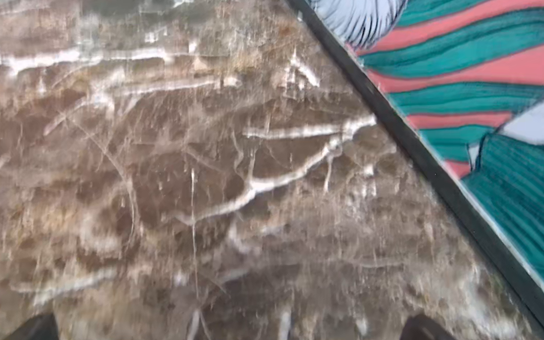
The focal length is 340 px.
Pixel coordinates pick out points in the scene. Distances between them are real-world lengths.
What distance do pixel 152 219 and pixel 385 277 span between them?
0.156 metres

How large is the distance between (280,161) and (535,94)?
0.188m

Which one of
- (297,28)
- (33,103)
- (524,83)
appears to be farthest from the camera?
(297,28)

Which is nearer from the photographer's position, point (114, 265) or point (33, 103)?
point (114, 265)

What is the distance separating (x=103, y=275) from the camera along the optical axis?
20.4 cm

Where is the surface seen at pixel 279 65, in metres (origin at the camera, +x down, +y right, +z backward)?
(-0.094, 0.005, -0.326)

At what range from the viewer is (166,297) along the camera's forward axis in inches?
8.10

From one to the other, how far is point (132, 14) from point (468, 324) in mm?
365

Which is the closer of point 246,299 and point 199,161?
point 246,299

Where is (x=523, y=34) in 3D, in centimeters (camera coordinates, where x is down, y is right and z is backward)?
(-9.3, 17.8, -26.6)

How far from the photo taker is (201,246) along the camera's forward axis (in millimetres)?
226

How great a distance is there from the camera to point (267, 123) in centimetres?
28.8

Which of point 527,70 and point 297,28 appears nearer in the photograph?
point 527,70

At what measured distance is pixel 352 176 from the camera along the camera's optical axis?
0.276m

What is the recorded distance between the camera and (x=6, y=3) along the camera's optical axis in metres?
0.305

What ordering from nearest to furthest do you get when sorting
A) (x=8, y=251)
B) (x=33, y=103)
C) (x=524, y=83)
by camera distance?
(x=8, y=251) → (x=33, y=103) → (x=524, y=83)

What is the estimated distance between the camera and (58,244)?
0.207 meters

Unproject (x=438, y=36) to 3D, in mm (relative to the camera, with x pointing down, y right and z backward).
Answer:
(-115, 148, -326)

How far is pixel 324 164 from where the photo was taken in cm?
27.7

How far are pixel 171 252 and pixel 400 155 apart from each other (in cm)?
19.4

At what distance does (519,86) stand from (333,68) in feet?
0.460

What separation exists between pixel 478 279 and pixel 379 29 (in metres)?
0.248

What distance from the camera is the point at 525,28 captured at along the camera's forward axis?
0.265 meters
